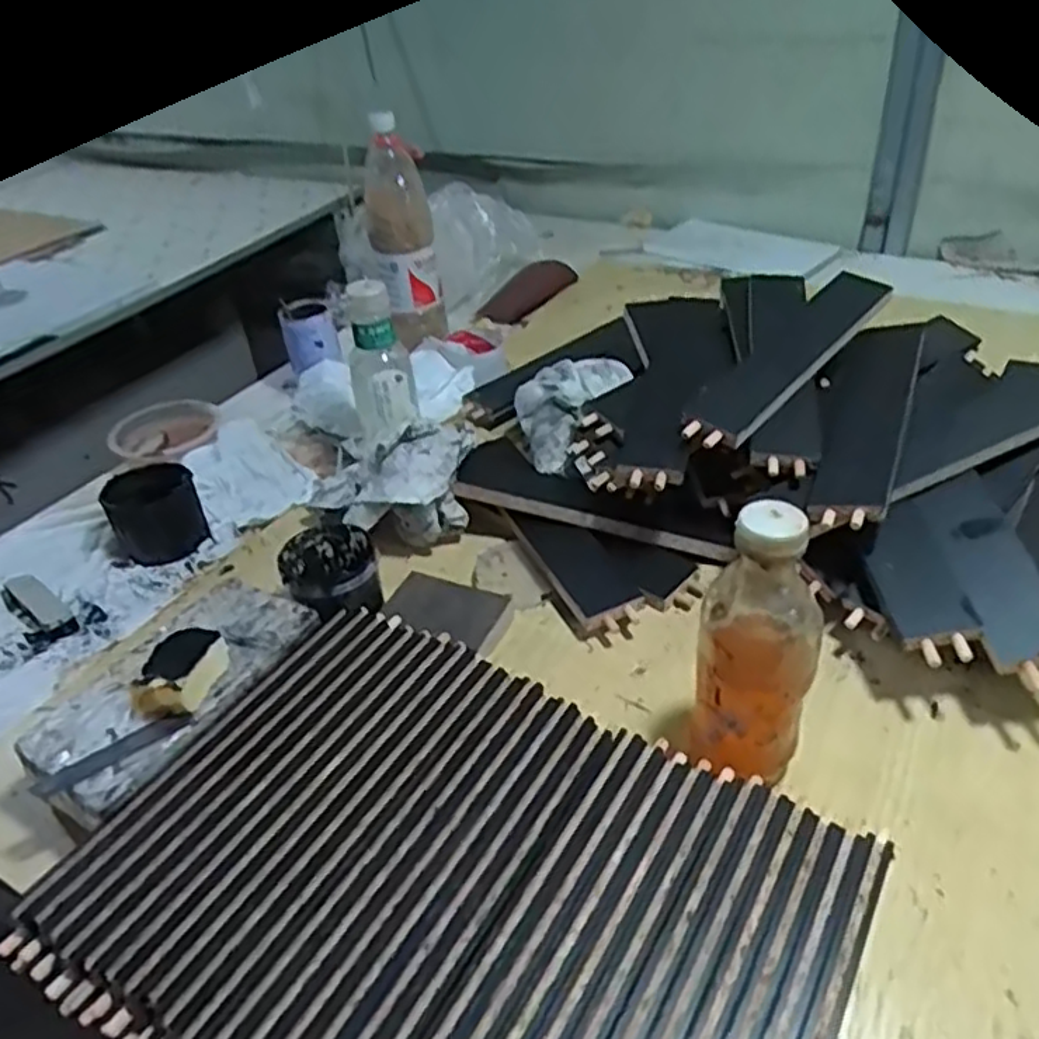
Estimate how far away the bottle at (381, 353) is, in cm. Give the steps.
Edge pixels: (357, 280), (392, 442)
Physical span ≈ 16.9 cm
Span in pixels = √((392 - 357)² + (442 - 280)²) = 166 px
Focal length ≈ 830 px
Distance = focal length × physical span / span in pixels = 830 × 16.9 / 166 = 84.5 cm
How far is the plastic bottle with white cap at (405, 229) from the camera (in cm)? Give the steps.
Edge pixels: (377, 110), (422, 342)
Physical span ≈ 32.4 cm
Span in pixels = √((422 - 377)² + (342 - 110)²) = 236 px
Distance = focal length × physical span / span in pixels = 830 × 32.4 / 236 = 113.9 cm
